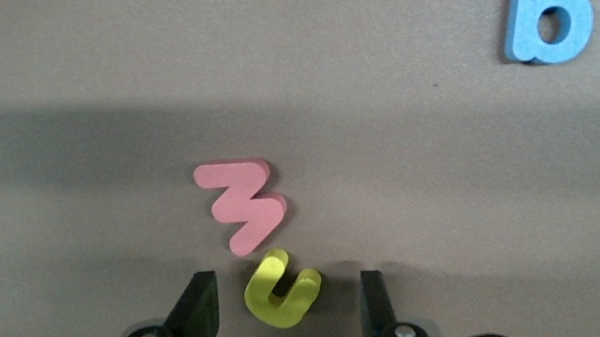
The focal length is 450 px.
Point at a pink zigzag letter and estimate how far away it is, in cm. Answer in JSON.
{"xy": [243, 177], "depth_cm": 15.8}
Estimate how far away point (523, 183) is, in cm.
15.5
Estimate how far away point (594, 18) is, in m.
0.146
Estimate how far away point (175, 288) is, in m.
0.175
